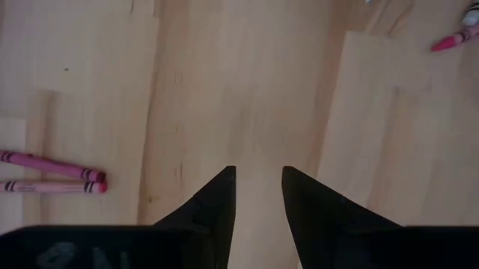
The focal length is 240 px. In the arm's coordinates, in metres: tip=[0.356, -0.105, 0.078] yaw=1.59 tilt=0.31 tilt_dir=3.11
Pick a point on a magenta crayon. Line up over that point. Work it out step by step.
Magenta crayon: at (25, 160)
Where the gripper would land: (253, 156)
Offset right in the picture: about -0.177 m
Offset up in the picture: about -0.002 m
Picture right, in the arm's axes = (cos(yaw), sin(yaw)) = (cos(1.59), sin(1.59)) = (-0.019, 1.000)
Picture up, in the arm's axes = (-sin(yaw), cos(yaw)) = (-1.000, -0.019)
Move = offset right * picture right + offset up * picture up = -0.177 * (-0.019, 1.000) + (-0.002) * (-1.000, -0.019) = (0.005, -0.177) m
Target = tip + move = (0.356, -0.105) + (0.005, -0.177) = (0.361, -0.282) m
Distance to move = sqrt(0.005^2 + (-0.177)^2) = 0.177 m
Lined up to begin with (within 0.02 m)? 0.177 >= 0.02, so no
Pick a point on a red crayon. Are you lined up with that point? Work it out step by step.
Red crayon: at (450, 40)
Where the gripper would land: (253, 156)
Offset right in the picture: about 0.144 m
Offset up in the picture: about 0.086 m
Picture right, in the arm's axes = (cos(yaw), sin(yaw)) = (cos(1.59), sin(1.59)) = (-0.019, 1.000)
Picture up, in the arm's axes = (-sin(yaw), cos(yaw)) = (-1.000, -0.019)
Move = offset right * picture right + offset up * picture up = 0.144 * (-0.019, 1.000) + 0.086 * (-1.000, -0.019) = (-0.089, 0.142) m
Target = tip + move = (0.356, -0.105) + (-0.089, 0.142) = (0.267, 0.037) m
Distance to move = sqrt((-0.089)^2 + 0.142^2) = 0.168 m
Lined up (within 0.02 m)? 0.168 >= 0.02, so no
